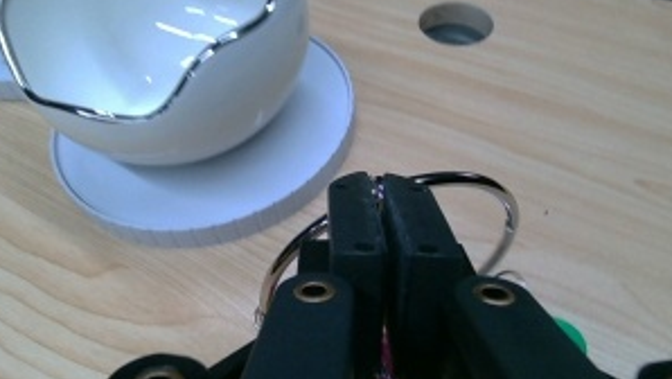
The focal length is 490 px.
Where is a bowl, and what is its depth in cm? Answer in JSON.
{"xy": [152, 28], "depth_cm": 25.8}
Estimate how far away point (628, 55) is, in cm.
30.1
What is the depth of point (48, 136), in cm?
28.9
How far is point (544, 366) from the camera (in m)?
0.058
